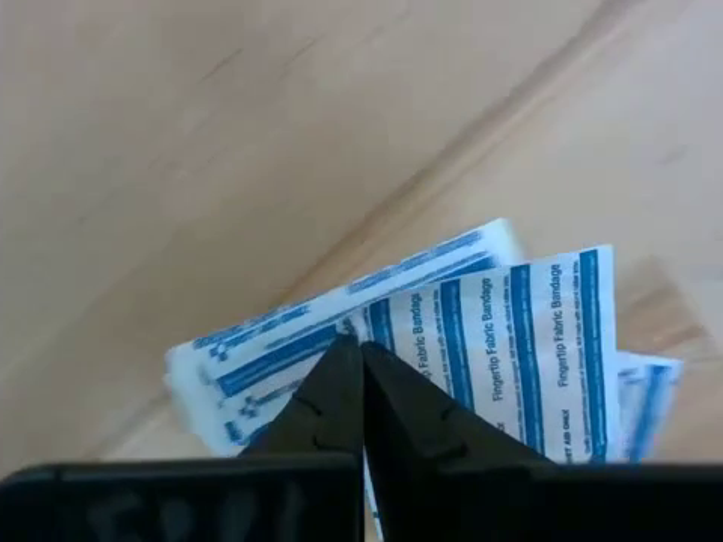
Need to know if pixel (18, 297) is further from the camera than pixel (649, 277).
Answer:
no
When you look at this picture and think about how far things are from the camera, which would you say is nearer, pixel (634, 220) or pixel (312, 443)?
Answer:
Pixel (312, 443) is closer to the camera.
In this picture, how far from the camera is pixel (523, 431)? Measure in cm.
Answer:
It's about 11.5 centimeters away.
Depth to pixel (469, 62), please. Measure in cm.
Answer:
Pixel (469, 62) sits about 12.5 centimeters away.
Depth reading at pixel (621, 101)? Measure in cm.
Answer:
13.2 centimeters.
